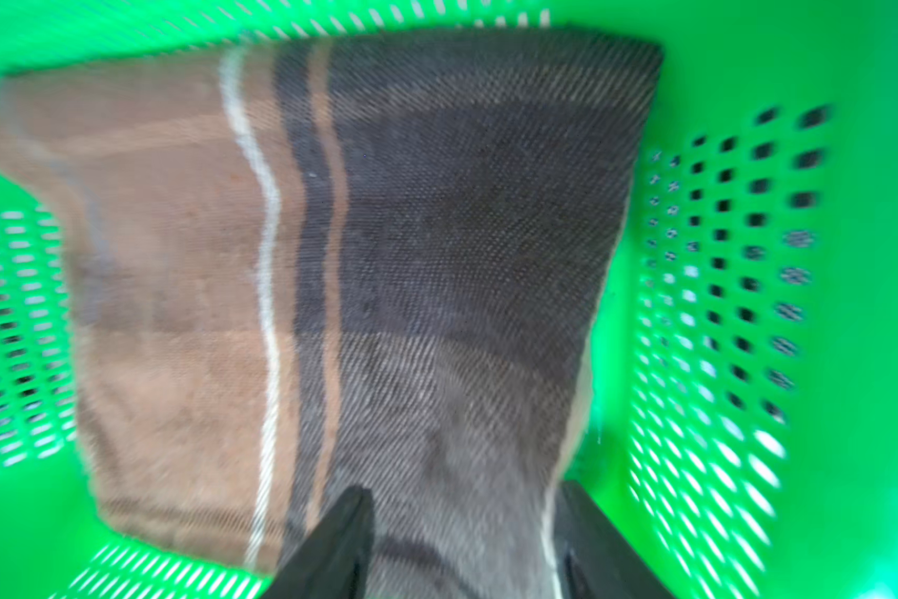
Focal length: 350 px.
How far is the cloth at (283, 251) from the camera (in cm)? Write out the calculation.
True size ≈ 21.3 cm
Opposite edges: (228, 563), (321, 40)
Apparent size = √((321 - 228)² + (563 - 40)²) = 531 px
Distance = focal length · true size / apparent size = 350 · 21.3 / 531 = 14.0 cm
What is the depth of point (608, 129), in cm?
11.2
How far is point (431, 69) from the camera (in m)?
0.112
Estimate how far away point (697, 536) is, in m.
0.125
